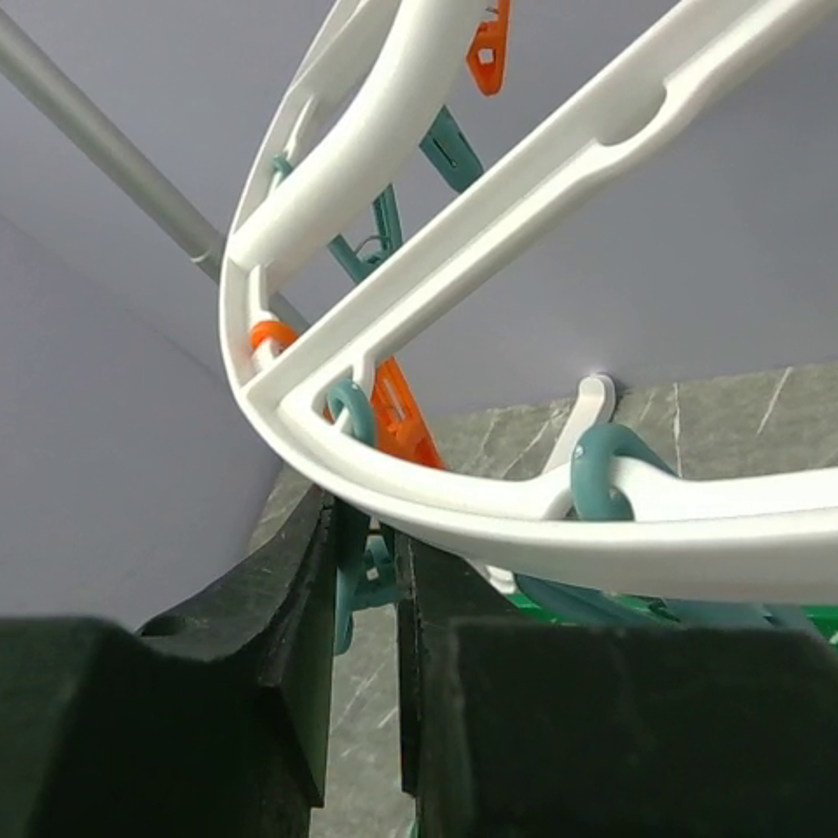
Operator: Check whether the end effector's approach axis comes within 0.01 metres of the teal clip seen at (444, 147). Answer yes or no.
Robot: no
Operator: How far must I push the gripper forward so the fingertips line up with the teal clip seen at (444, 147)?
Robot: approx. 3.9 inches
